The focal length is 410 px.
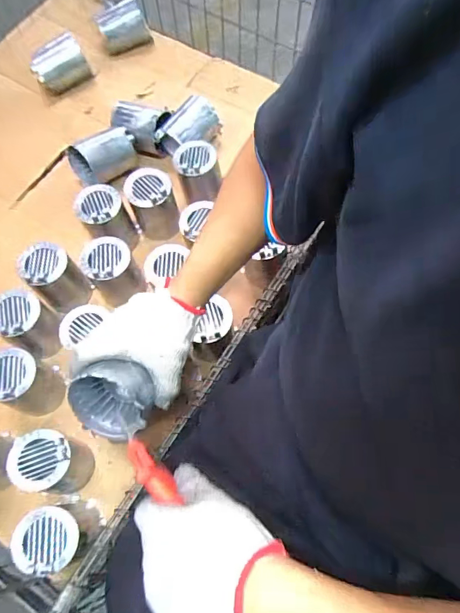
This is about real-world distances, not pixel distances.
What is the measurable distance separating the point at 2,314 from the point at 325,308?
0.584 metres

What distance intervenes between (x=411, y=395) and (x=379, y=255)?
3.46 inches

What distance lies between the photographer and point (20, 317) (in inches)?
27.28

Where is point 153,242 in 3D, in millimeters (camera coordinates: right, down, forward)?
(-158, -128, 897)

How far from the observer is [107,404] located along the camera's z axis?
514 millimetres

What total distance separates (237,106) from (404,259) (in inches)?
38.11

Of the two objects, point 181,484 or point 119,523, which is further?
point 119,523

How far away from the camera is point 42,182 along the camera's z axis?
38.16 inches

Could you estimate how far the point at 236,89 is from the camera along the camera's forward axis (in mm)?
1072

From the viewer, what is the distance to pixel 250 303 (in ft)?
2.615

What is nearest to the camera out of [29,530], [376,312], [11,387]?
[376,312]

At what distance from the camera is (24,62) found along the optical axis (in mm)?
1150

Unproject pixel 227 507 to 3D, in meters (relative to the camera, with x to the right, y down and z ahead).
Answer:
(-0.002, 0.172, 0.332)

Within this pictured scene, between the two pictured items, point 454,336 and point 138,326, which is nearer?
point 454,336

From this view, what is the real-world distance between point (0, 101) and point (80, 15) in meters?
0.361

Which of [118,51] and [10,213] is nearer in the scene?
[10,213]

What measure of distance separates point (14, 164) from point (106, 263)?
1.445 ft

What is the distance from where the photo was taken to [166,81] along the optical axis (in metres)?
1.108

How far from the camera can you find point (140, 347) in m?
0.486

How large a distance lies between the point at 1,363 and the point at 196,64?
873mm

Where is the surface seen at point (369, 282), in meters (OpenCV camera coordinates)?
(0.086, -0.014, 0.248)

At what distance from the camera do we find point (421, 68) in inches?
7.33

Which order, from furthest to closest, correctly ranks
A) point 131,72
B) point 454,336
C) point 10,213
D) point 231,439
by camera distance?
1. point 131,72
2. point 10,213
3. point 231,439
4. point 454,336
